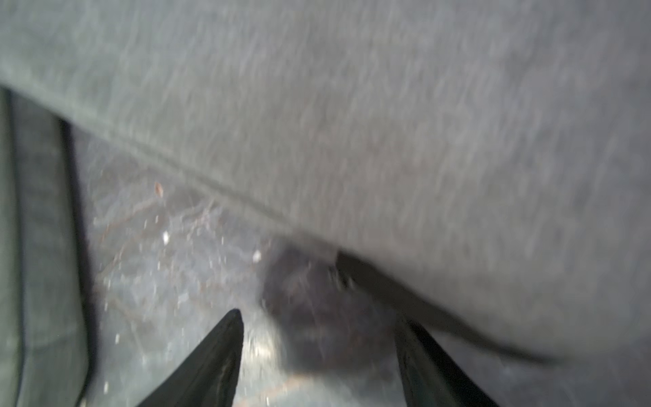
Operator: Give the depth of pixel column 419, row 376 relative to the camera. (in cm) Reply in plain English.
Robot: From the viewpoint of this photo, pixel column 419, row 376 is 7.7 cm away.
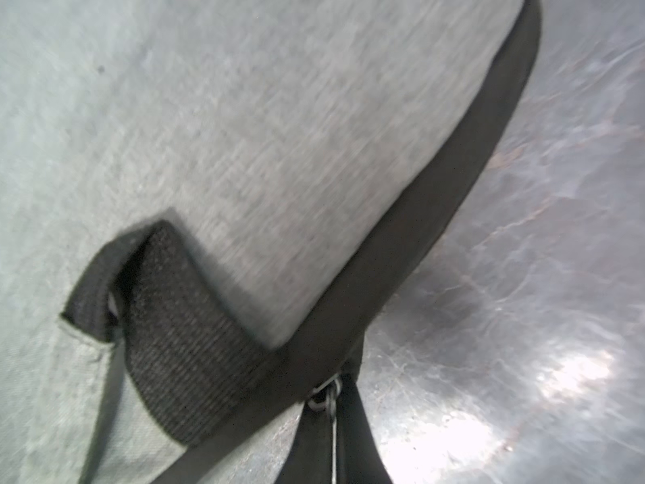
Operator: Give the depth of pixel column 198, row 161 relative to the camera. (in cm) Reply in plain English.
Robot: From the viewpoint of this photo, pixel column 198, row 161 is 8.2 cm away.
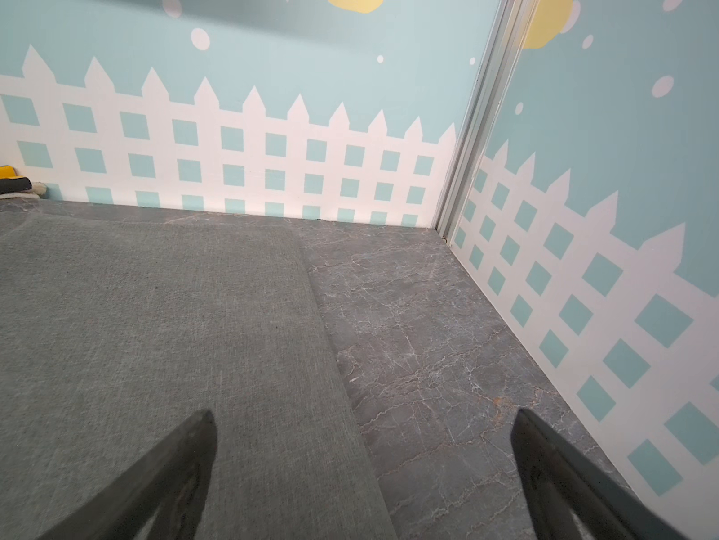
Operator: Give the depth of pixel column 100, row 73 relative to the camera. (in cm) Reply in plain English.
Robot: From the viewpoint of this photo, pixel column 100, row 73 is 38.2 cm away.
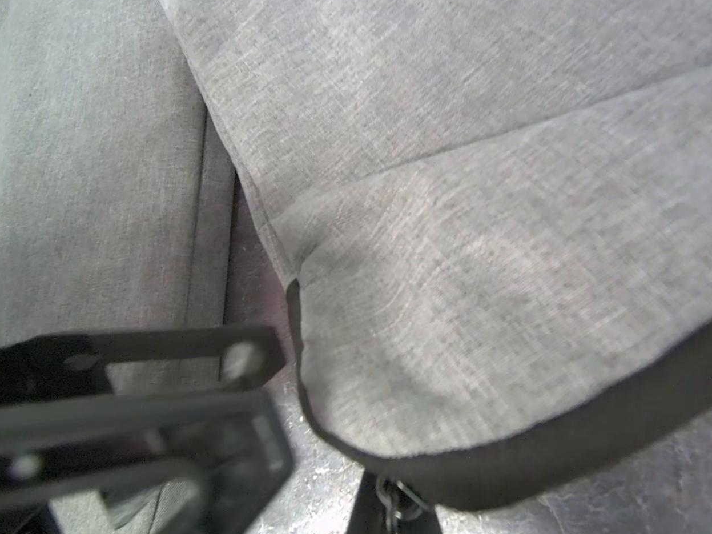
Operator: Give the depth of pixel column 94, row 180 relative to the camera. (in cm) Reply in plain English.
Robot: From the viewpoint of this photo, pixel column 94, row 180 is 22.0 cm away.
